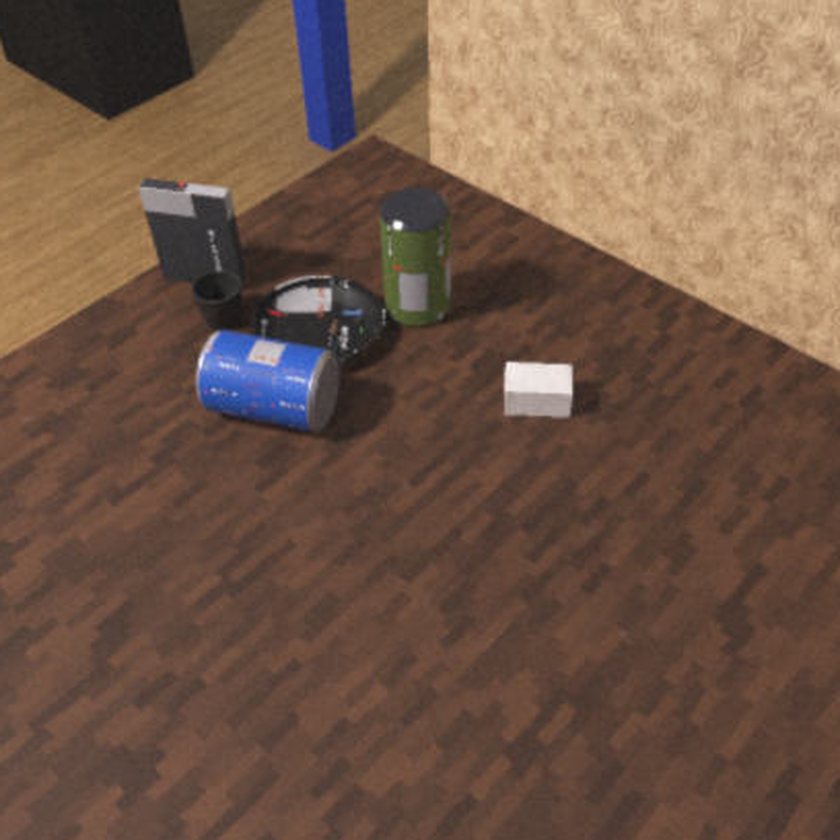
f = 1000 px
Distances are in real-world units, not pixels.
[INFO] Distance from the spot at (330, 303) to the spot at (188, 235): 15.3 cm
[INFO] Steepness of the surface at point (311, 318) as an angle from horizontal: 0°
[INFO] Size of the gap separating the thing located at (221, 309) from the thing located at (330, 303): 1.4 cm
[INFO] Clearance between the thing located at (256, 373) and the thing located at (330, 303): 1.0 cm
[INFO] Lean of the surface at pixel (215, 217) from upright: 0°
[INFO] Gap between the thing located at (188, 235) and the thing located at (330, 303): 4.1 cm
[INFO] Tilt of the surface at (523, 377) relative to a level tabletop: 0°
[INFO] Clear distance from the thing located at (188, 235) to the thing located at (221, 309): 2.2 cm
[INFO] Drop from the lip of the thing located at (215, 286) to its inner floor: 4.1 cm
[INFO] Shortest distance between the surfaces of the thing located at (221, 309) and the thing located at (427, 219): 13.9 cm
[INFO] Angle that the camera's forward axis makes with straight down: 43°
